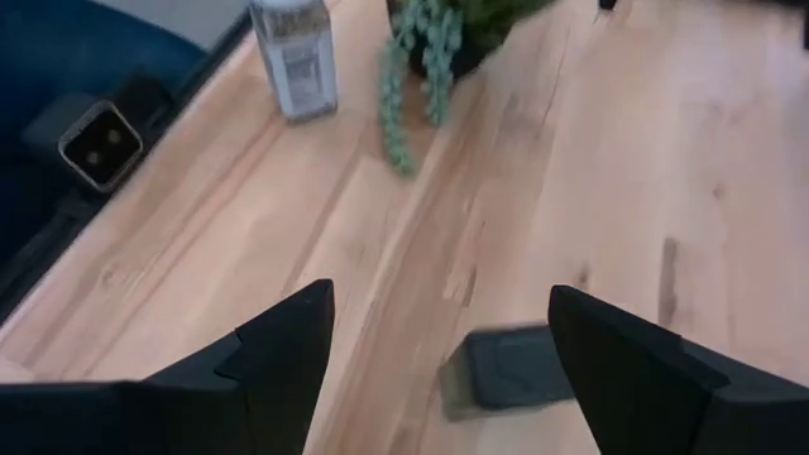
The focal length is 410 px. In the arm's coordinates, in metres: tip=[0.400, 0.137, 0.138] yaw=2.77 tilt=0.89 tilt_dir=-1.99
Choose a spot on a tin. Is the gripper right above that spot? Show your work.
Tin: pixel (507, 370)
Going straight down, the gripper lands at: (412, 389)
Gap right in the picture ≈ 0.032 m
Gap up in the picture ≈ -0.006 m (as if seen from straight overhead; perspective puts the point's pixel above the landing spot)
Picture right, in the arm's axes = (cos(yaw), sin(yaw)) = (cos(2.77), sin(2.77)) = (-0.932, 0.363)
Picture up, in the arm's axes = (-sin(yaw), cos(yaw)) = (-0.363, -0.932)
Move = gap right × picture right + gap up × picture up = 0.032 × (-0.932, 0.363) + (-0.006) × (-0.363, -0.932) = (-0.028, 0.017) m
Target = tip + move = (0.400, 0.137) + (-0.028, 0.017) = (0.372, 0.154) m
Length of the move = √((-0.028)² + 0.017²) = 0.033 m
Lined up (within 0.02 m)? 0.033 ≥ 0.02, so no
